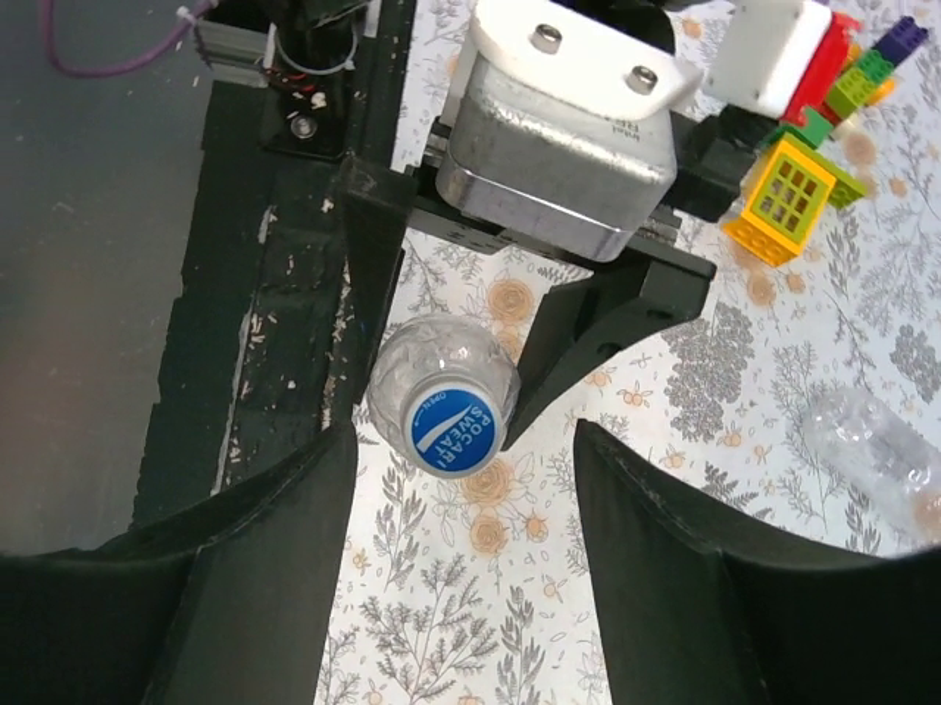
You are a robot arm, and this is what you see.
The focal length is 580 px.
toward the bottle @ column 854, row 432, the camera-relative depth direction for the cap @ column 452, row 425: farther
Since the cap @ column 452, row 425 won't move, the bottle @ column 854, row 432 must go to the left in the image to meet it.
